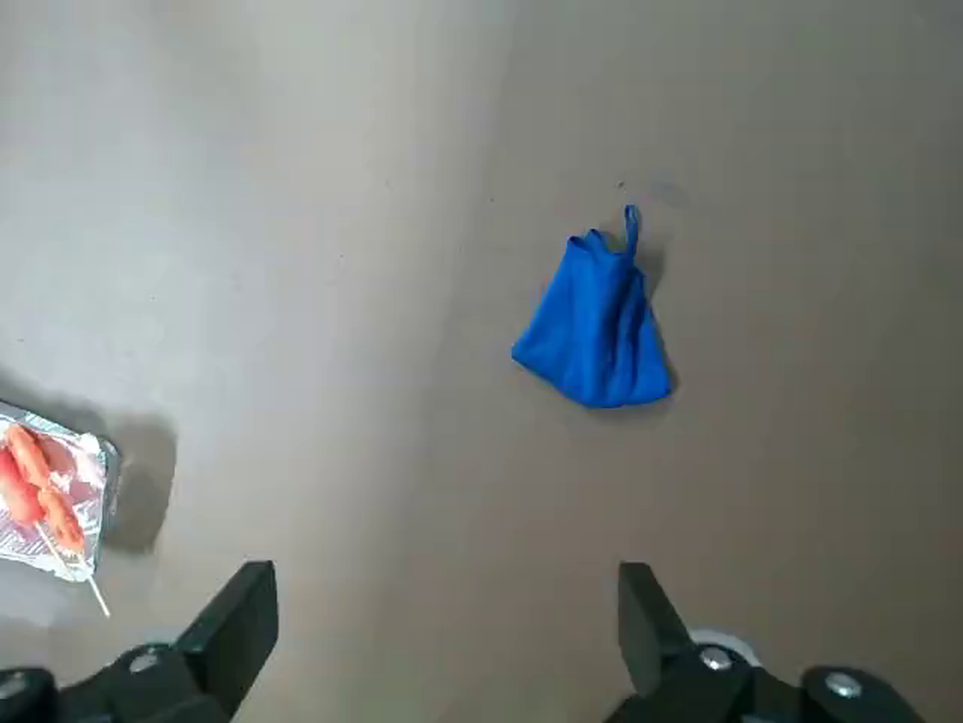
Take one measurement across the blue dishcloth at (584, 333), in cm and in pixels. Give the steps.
Real size: about 16.0 cm
Edges: (567, 243), (599, 407)
Apparent size = sqrt((599 - 567)^2 + (407 - 243)^2) = 167 px
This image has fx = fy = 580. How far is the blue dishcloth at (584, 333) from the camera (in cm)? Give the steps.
Distance = focal length * real size / apparent size = 580 * 16.0 / 167 = 55.6 cm
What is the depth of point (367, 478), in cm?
59.5
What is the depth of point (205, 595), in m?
0.620
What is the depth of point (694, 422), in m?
0.575
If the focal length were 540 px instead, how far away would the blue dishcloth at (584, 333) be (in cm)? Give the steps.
Distance = focal length * real size / apparent size = 540 * 16.0 / 167 = 51.7 cm
